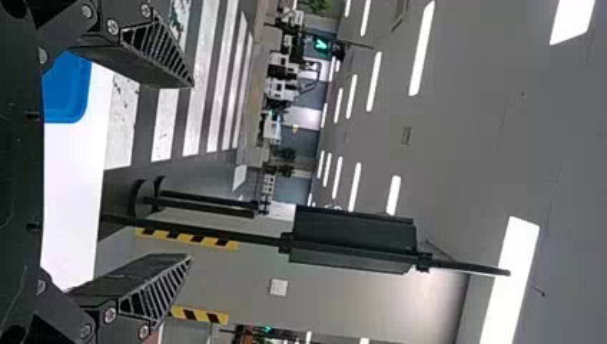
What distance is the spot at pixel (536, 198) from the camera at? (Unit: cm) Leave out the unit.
189.7
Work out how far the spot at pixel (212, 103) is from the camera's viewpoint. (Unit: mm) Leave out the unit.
3726
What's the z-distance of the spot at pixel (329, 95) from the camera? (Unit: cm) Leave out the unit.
1017.9
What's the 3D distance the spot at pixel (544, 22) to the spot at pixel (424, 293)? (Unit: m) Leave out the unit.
2.078
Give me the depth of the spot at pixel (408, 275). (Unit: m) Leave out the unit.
2.359
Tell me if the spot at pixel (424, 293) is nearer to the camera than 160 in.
yes
